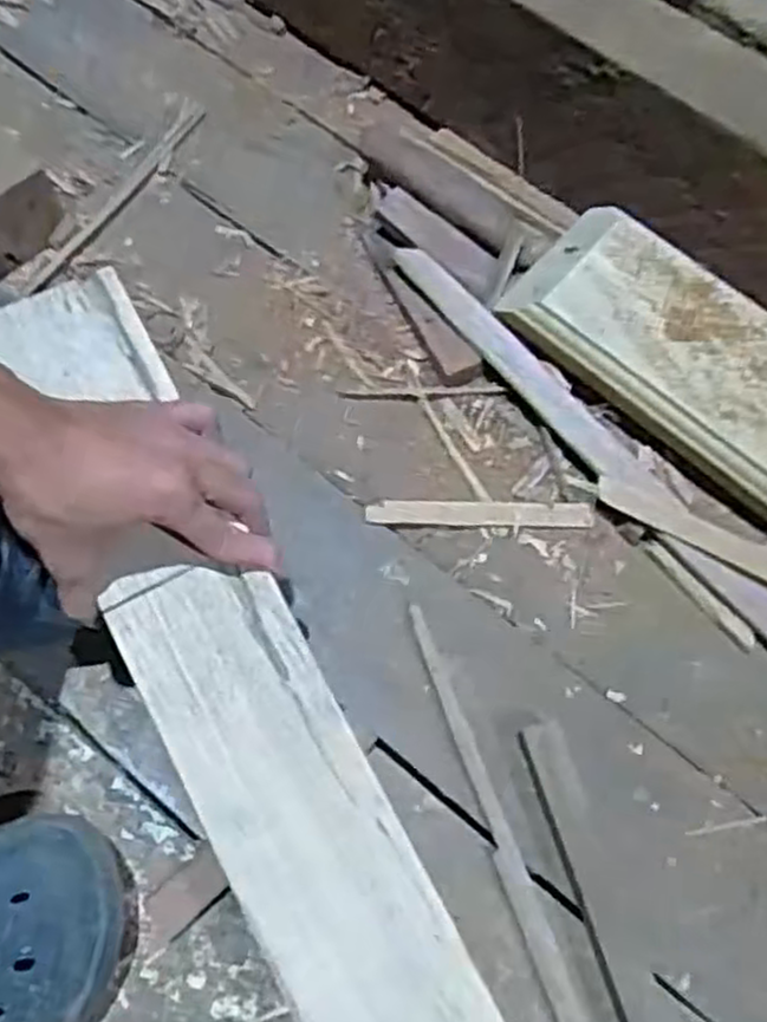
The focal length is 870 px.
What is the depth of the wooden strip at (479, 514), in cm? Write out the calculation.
Endpoints: (364, 514), (593, 516)
Physical size: about 14.3 cm
Size in pixels = sqrt((593 - 364)^2 + (516 - 514)^2) = 229 px
Distance from the camera = focal length * physical size / size in pixels = 870 * 14.3 / 229 = 54.3 cm
